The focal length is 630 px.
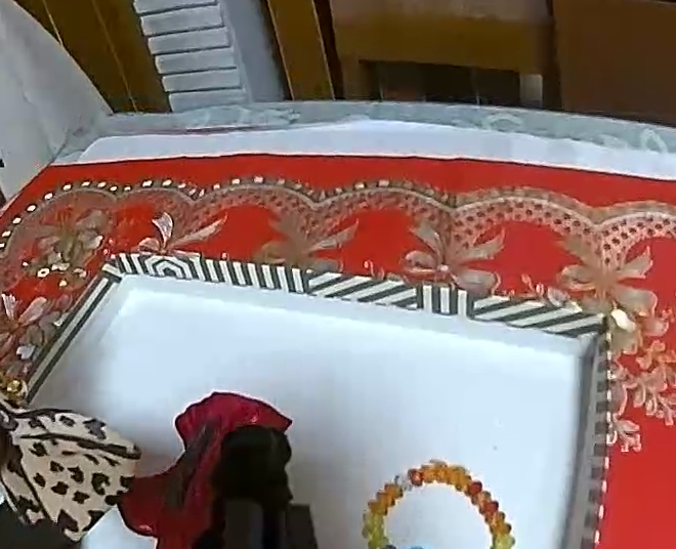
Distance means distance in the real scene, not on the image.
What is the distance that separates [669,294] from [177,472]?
328 mm

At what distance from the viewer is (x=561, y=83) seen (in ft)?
2.699

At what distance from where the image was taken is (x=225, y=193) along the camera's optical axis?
0.524m

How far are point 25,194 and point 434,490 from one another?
20.42 inches

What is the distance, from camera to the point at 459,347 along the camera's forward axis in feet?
1.193

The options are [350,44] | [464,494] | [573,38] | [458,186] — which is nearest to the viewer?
[464,494]

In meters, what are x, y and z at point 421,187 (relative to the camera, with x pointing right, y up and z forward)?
(0.066, 0.069, 0.491)

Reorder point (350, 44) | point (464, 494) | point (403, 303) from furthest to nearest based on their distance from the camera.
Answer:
point (350, 44) → point (403, 303) → point (464, 494)

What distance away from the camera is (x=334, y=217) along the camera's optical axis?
1.572 ft

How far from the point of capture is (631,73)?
78.9cm

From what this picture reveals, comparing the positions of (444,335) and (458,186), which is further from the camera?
(458,186)

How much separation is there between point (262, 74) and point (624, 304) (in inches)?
40.94

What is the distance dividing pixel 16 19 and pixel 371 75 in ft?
1.934

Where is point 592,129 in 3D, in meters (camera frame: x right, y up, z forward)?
(0.233, 0.136, 0.529)

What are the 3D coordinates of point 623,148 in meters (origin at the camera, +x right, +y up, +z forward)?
(0.250, 0.115, 0.502)

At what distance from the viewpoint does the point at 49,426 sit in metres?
0.214

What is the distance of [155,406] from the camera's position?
1.195 feet

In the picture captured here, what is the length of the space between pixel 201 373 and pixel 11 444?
16.9cm

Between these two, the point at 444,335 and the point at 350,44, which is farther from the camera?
the point at 350,44

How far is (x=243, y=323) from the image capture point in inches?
15.90

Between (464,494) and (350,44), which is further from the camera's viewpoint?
(350,44)

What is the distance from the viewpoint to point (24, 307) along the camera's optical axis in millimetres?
460

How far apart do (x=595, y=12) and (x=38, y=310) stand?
77.0 centimetres
